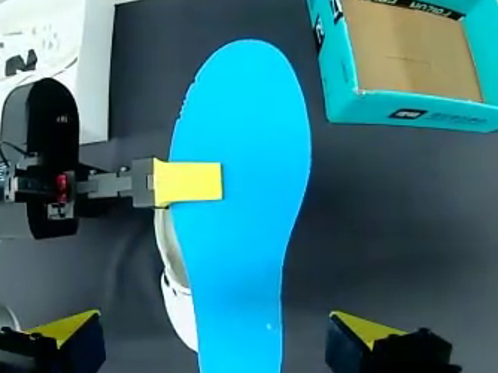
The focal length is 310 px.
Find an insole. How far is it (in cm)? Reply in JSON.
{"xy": [242, 120], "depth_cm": 18.7}
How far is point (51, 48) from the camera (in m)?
0.499
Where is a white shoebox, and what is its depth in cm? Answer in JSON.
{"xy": [60, 23], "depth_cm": 49.6}
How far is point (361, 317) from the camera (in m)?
0.501
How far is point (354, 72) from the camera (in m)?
0.356
